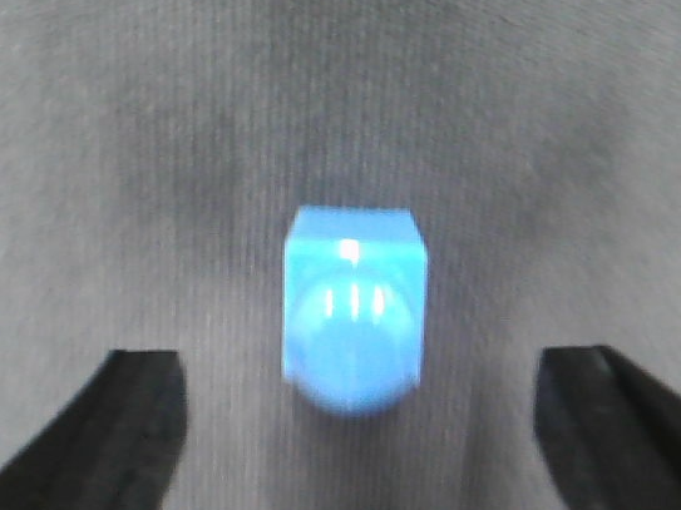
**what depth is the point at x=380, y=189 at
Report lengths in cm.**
16.0 cm

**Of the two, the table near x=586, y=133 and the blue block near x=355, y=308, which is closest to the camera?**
The blue block

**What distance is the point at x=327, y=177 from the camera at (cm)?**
15.9 cm

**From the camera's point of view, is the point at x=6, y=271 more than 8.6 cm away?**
Yes

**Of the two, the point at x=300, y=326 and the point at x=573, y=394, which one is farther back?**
The point at x=300, y=326

